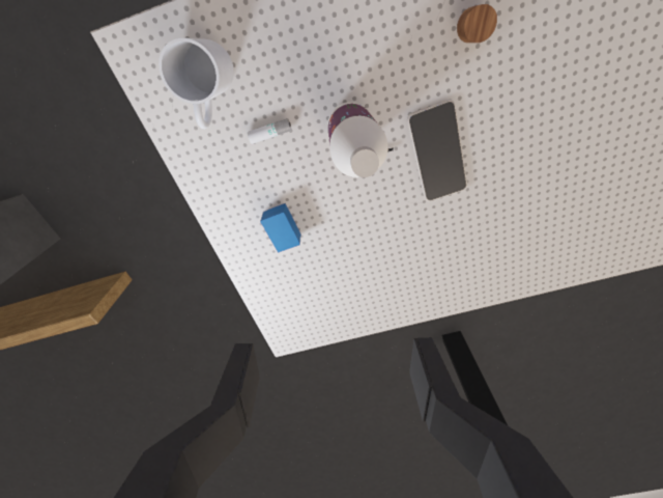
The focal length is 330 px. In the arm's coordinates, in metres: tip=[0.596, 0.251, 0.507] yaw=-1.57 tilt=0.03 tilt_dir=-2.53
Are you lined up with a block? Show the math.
Block: pixel (281, 227)
Going straight down, the gripper lands at: (321, 130)
Offset right in the image ≈ -0.074 m
Offset up in the image ≈ -0.146 m
Image right, in the arm's axes = (cos(yaw), sin(yaw)) = (cos(-1.57), sin(-1.57)) = (0.001, -1.000)
Image up, in the arm's axes = (-sin(yaw), cos(yaw)) = (1.000, 0.001)
Move = offset right × image right + offset up × image up = -0.074 × (0.001, -1.000) + (-0.146) × (1.000, 0.001) = (-0.146, 0.074) m
Target = tip + move = (0.596, 0.251) + (-0.146, 0.074) = (0.450, 0.325) m
Distance to move = √((-0.146)² + 0.074²) = 0.164 m
Lined up (within 0.02 m)? 0.164 ≥ 0.02, so no
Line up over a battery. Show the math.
Battery: pixel (269, 131)
Going straight down, the gripper lands at: (321, 130)
Offset right in the image ≈ -0.077 m
Offset up in the image ≈ 0.005 m
Image right, in the arm's axes = (cos(yaw), sin(yaw)) = (cos(-1.57), sin(-1.57)) = (0.001, -1.000)
Image up, in the arm's axes = (-sin(yaw), cos(yaw)) = (1.000, 0.001)
Move = offset right × image right + offset up × image up = -0.077 × (0.001, -1.000) + 0.005 × (1.000, 0.001) = (0.005, 0.077) m
Target = tip + move = (0.596, 0.251) + (0.005, 0.077) = (0.601, 0.328) m
Distance to move = √(0.005² + 0.077²) = 0.077 m
Lined up already (within 0.02 m)? 0.077 ≥ 0.02, so no
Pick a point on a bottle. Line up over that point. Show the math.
Bottle: pixel (355, 140)
Going straight down, the gripper lands at: (321, 130)
Offset right in the image ≈ 0.037 m
Offset up in the image ≈ 0.021 m, ignoring height (the point only appears below the landing spot because of the viewpoint)
Image right, in the arm's axes = (cos(yaw), sin(yaw)) = (cos(-1.57), sin(-1.57)) = (0.001, -1.000)
Image up, in the arm's axes = (-sin(yaw), cos(yaw)) = (1.000, 0.001)
Move = offset right × image right + offset up × image up = 0.037 × (0.001, -1.000) + 0.021 × (1.000, 0.001) = (0.021, -0.037) m
Target = tip + move = (0.596, 0.251) + (0.021, -0.037) = (0.617, 0.214) m
Distance to move = √(0.021² + (-0.037)²) = 0.043 m
Lined up already (within 0.02 m)? 0.043 ≥ 0.02, so no
